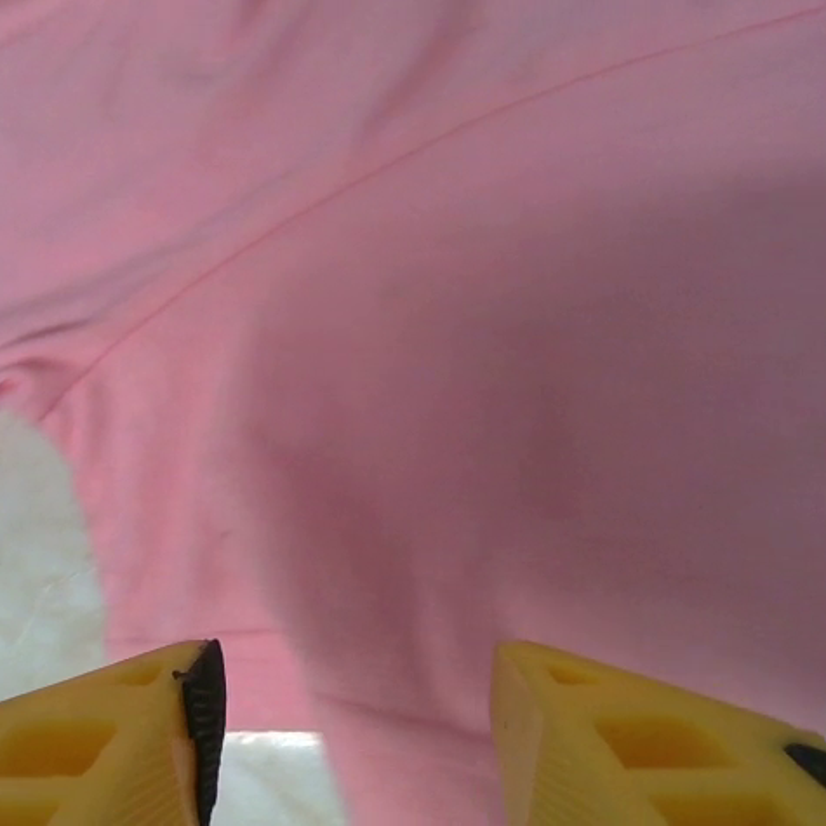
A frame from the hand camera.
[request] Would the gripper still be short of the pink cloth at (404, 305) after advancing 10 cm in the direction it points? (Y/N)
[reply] N
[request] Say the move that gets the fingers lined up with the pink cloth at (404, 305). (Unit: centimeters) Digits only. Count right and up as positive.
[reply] 1.1, 2.9
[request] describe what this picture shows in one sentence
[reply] a pink garment with visible seams is spread over a pale, marbled surface, with two yellow gripper fingers at the bottom of the view.
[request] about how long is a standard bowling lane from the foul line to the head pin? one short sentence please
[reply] it's 60 feet, or about 18.3 metres.
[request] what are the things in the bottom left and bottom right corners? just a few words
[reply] yellow gripper fingers
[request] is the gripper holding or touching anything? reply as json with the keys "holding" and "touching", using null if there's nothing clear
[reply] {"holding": null, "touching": null}
